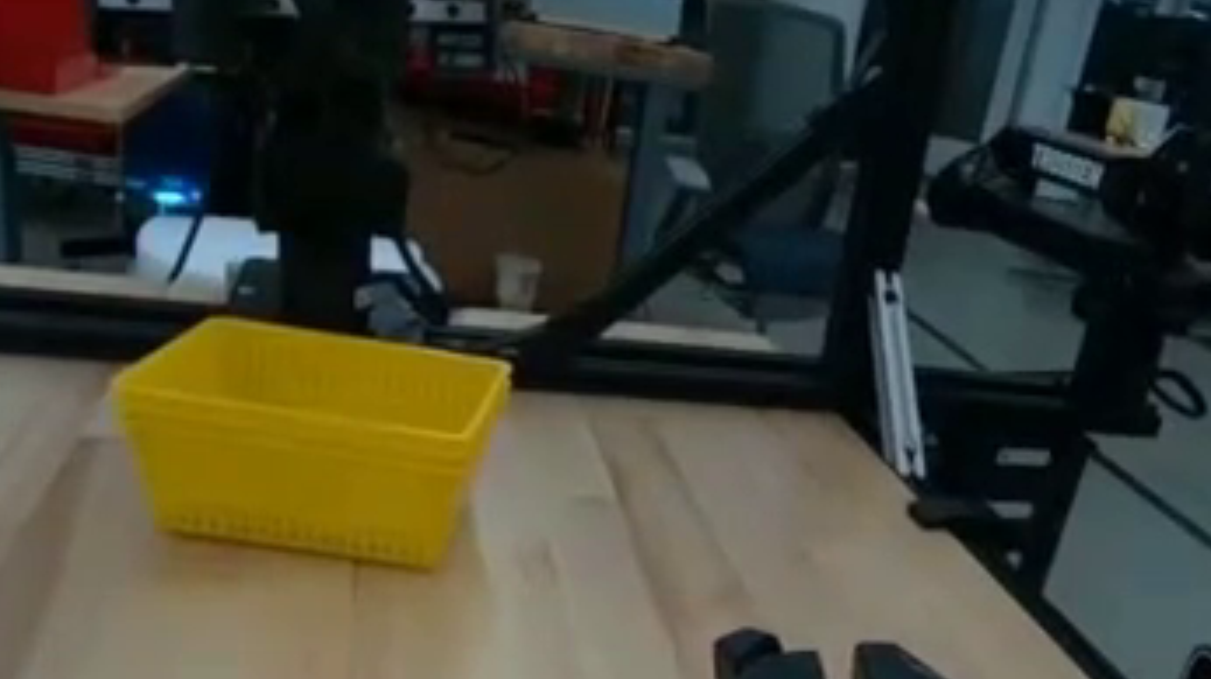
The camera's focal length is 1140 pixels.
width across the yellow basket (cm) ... 14.8
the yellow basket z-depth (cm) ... 48.0
